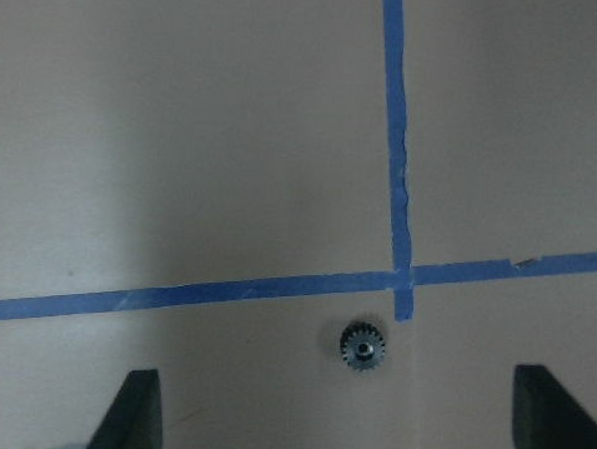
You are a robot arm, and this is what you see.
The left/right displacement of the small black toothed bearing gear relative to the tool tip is 2 cm to the right.
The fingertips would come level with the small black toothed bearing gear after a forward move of 12 cm.
